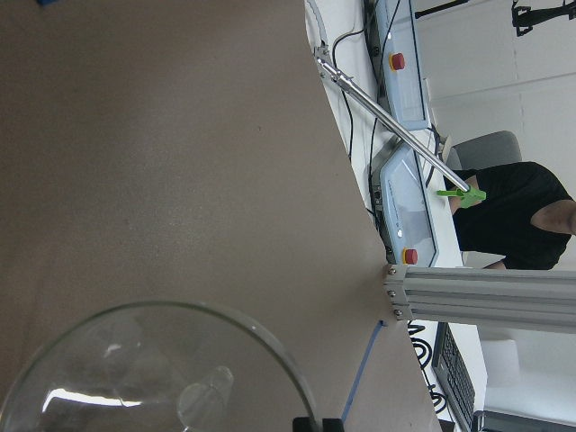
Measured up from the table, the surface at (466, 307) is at 9 centimeters.
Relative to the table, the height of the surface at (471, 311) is 9 centimeters.
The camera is 19 centimeters above the table.
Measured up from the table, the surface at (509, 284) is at 13 centimeters.
